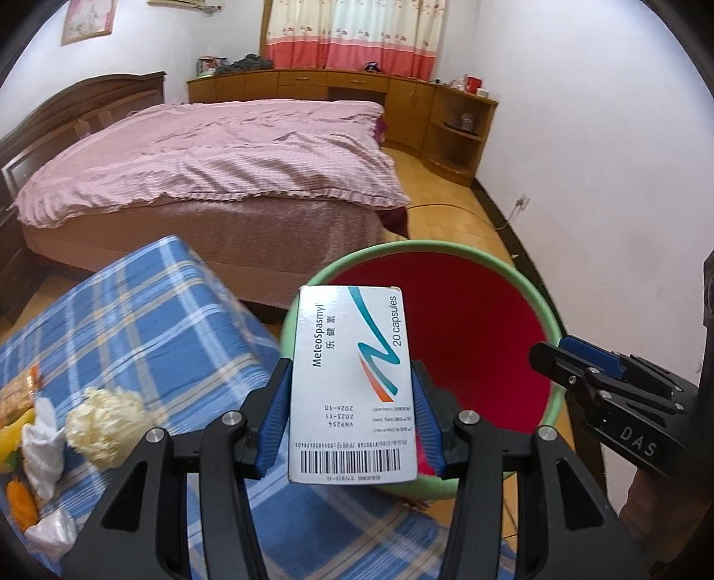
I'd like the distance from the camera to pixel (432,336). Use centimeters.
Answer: about 36.3 centimeters
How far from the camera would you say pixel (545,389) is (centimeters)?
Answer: about 18.7 centimeters
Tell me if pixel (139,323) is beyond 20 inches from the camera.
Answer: no
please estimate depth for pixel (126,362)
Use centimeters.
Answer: about 17.1 centimeters
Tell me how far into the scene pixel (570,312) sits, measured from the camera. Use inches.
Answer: about 33.9 inches
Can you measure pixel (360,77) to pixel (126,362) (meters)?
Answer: about 2.950 meters
